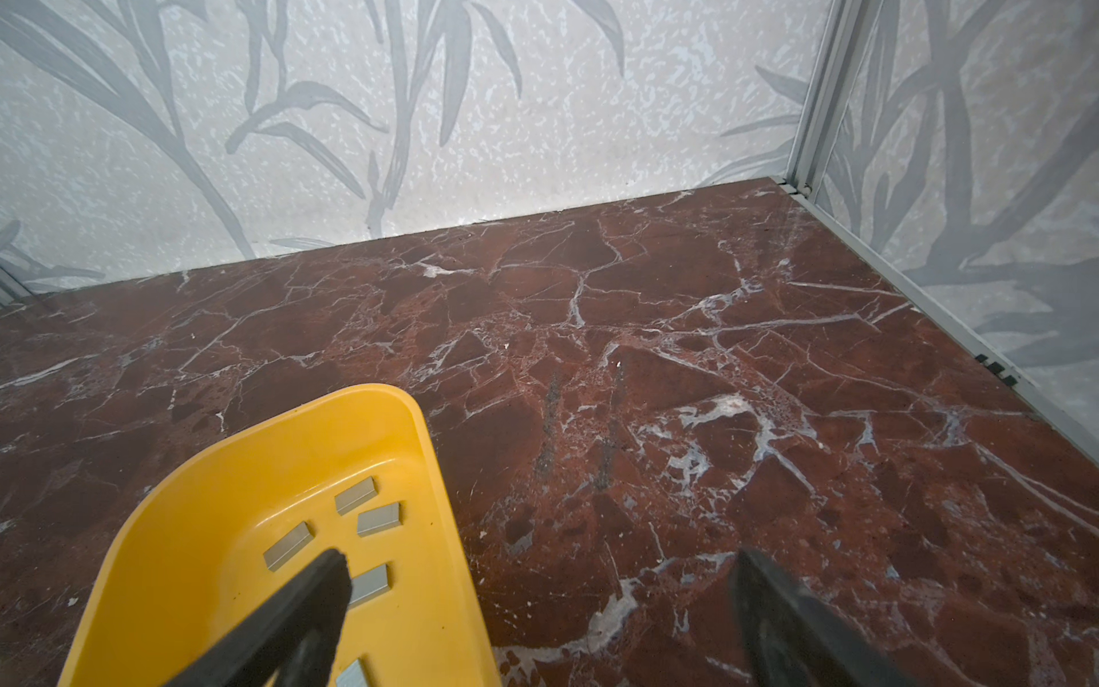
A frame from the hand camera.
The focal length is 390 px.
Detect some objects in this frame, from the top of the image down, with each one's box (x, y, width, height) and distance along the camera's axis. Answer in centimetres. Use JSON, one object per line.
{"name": "yellow plastic tray", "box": [60, 384, 440, 303], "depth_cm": 27.9}
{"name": "gray rectangular block", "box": [335, 477, 42, 38], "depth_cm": 26.7}
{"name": "gray rectangular block", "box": [357, 502, 44, 34], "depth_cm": 24.9}
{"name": "gray rectangular block", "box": [264, 522, 50, 49], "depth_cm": 24.5}

